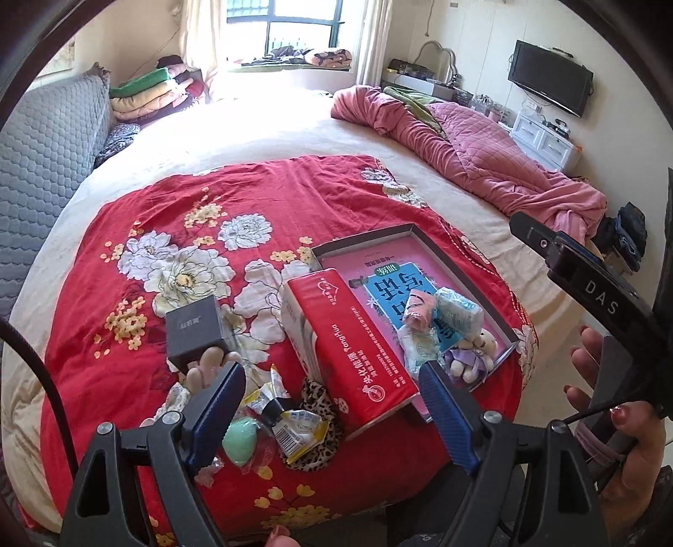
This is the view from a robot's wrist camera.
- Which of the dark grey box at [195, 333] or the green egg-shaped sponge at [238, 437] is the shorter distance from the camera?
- The green egg-shaped sponge.
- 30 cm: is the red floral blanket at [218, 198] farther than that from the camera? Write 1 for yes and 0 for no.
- 1
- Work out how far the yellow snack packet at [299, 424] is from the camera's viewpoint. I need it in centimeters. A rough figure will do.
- ~24 cm.
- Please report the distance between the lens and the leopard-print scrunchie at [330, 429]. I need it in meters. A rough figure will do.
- ~0.23 m.
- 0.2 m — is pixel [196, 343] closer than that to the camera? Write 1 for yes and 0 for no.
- 0
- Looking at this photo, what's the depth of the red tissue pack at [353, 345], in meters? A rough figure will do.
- ~0.25 m.
